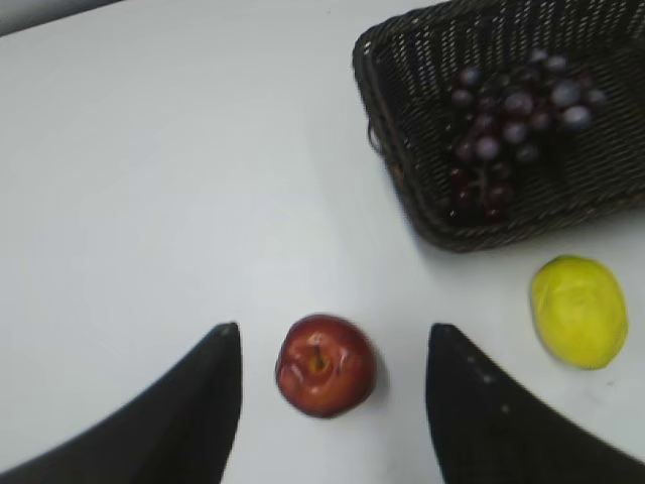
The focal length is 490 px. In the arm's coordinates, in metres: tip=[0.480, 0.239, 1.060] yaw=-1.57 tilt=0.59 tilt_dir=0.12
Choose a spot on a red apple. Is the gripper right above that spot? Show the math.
Red apple: at (326, 368)
Going straight down, the gripper lands at: (354, 349)
Offset right in the picture ≈ -0.019 m
Offset up in the picture ≈ -0.012 m
Picture right, in the arm's axes = (cos(yaw), sin(yaw)) = (cos(-1.57), sin(-1.57)) = (0.001, -1.000)
Picture up, in the arm's axes = (-sin(yaw), cos(yaw)) = (1.000, 0.001)
Move = offset right × picture right + offset up × picture up = -0.019 × (0.001, -1.000) + (-0.012) × (1.000, 0.001) = (-0.012, 0.019) m
Goal = tip + move = (0.480, 0.239) + (-0.012, 0.019) = (0.468, 0.258) m
Length of the move = √((-0.012)² + 0.019²) = 0.022 m
Lined up (within 0.02 m)? 0.022 ≥ 0.02, so no
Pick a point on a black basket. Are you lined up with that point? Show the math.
Black basket: at (408, 57)
Going straight down, the gripper lands at: (354, 349)
Offset right in the picture ≈ 0.046 m
Offset up in the picture ≈ 0.238 m
Picture right, in the arm's axes = (cos(yaw), sin(yaw)) = (cos(-1.57), sin(-1.57)) = (0.001, -1.000)
Picture up, in the arm's axes = (-sin(yaw), cos(yaw)) = (1.000, 0.001)
Move = offset right × picture right + offset up × picture up = 0.046 × (0.001, -1.000) + 0.238 × (1.000, 0.001) = (0.238, -0.046) m
Goal = tip + move = (0.480, 0.239) + (0.238, -0.046) = (0.718, 0.193) m
Length of the move = √(0.238² + (-0.046)²) = 0.242 m
Lined up (within 0.02 m)? 0.242 ≥ 0.02, so no
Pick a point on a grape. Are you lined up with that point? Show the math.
Grape: at (565, 95)
Going straight down, the gripper lands at: (354, 349)
Offset right in the picture ≈ 0.181 m
Offset up in the picture ≈ 0.213 m
Picture right, in the arm's axes = (cos(yaw), sin(yaw)) = (cos(-1.57), sin(-1.57)) = (0.001, -1.000)
Picture up, in the arm's axes = (-sin(yaw), cos(yaw)) = (1.000, 0.001)
Move = offset right × picture right + offset up × picture up = 0.181 × (0.001, -1.000) + 0.213 × (1.000, 0.001) = (0.213, -0.181) m
Goal = tip + move = (0.480, 0.239) + (0.213, -0.181) = (0.693, 0.058) m
Length of the move = √(0.213² + (-0.181)²) = 0.280 m
Lined up (within 0.02 m)? 0.280 ≥ 0.02, so no
